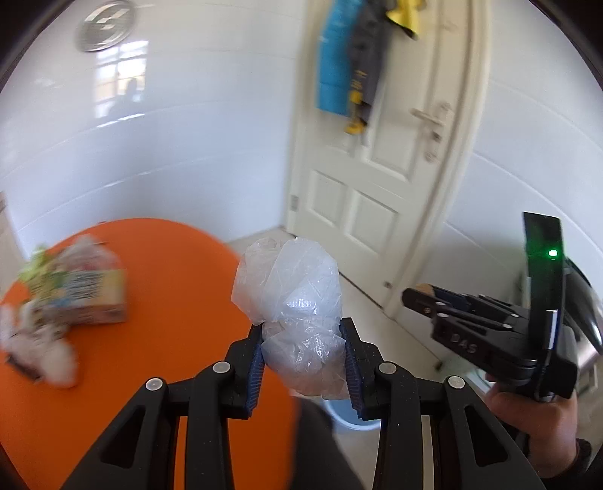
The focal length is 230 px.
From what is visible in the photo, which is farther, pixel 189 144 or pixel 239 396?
pixel 189 144

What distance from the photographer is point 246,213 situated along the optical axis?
1.278m

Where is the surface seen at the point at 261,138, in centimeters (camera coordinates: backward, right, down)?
(-105.5, -18.3, -56.1)

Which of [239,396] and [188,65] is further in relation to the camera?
[188,65]

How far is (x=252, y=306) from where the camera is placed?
0.105m

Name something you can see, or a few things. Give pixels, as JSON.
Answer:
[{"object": "orange table", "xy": [170, 301]}, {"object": "clear crumpled plastic bag", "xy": [294, 301]}, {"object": "door", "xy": [381, 181]}]

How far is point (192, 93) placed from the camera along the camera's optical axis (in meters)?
0.757

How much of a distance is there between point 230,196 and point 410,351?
46.44 inches

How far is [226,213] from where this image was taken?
1212 millimetres

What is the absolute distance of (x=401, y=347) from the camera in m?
0.945

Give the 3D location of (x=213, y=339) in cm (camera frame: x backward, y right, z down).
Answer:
(-21.9, -8.8, 9.2)

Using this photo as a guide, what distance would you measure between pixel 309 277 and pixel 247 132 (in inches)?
43.12

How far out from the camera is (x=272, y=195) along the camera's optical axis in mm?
1294

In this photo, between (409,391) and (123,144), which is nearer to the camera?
(409,391)

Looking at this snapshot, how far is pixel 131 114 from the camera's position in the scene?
66.5cm

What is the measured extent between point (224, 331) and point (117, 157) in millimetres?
1014

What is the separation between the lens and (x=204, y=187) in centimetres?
105.9

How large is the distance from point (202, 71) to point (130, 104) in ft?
1.124
